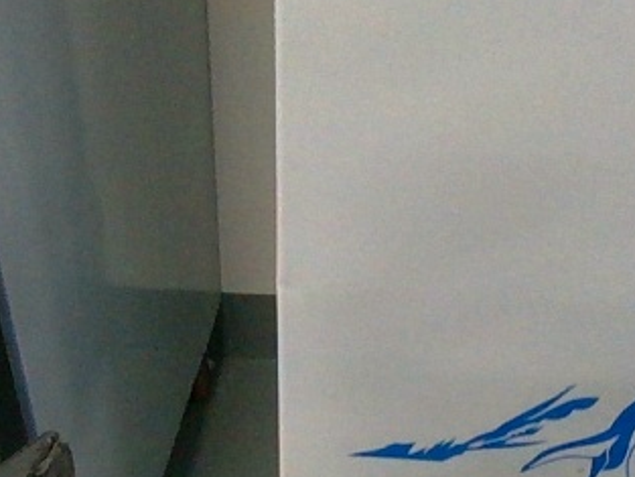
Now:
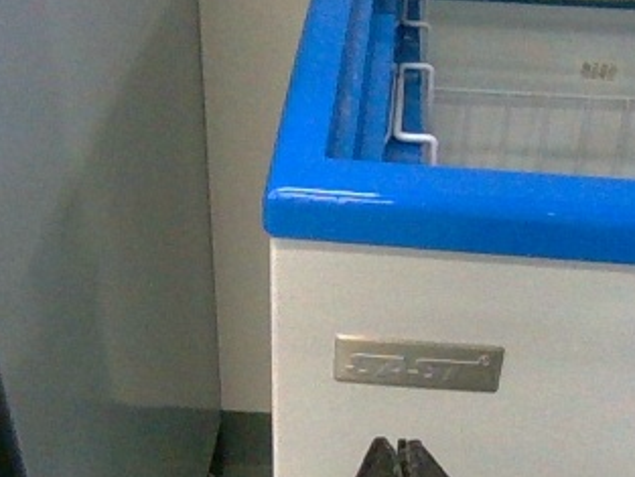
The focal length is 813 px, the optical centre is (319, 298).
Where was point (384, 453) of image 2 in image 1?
on the gripper
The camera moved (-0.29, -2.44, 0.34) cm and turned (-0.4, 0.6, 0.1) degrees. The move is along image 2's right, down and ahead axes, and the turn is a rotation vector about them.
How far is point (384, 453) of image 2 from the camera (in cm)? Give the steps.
Match in image 1: it moves with the camera, so can't triangulate
Estimated depth ~ 9.5 cm
